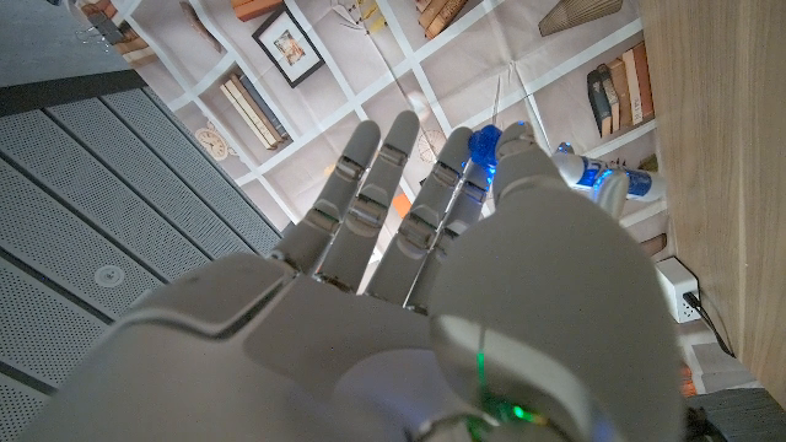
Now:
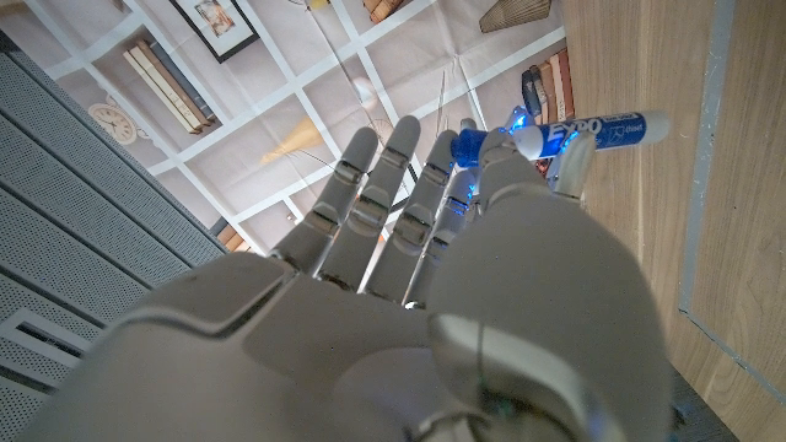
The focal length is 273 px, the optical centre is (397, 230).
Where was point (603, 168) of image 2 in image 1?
[691, 175]
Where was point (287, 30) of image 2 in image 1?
[349, 53]
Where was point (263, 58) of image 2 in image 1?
[328, 81]
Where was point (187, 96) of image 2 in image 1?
[266, 118]
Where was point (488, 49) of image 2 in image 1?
[548, 52]
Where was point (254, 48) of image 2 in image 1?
[321, 72]
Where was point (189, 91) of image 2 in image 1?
[268, 114]
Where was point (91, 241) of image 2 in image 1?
[193, 237]
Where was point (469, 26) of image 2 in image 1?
[528, 30]
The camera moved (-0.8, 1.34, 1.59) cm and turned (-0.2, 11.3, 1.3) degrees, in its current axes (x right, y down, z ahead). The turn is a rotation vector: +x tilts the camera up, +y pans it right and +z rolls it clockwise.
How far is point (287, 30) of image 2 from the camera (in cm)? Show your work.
Match in image 1: (349, 53)
Lens distortion: small, but non-square pixels can throw off triangulation
Depth by eye ≈ 47.7 cm
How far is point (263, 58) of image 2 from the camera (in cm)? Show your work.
Match in image 1: (328, 81)
Lens distortion: small, but non-square pixels can throw off triangulation
Depth by eye ≈ 49.9 cm
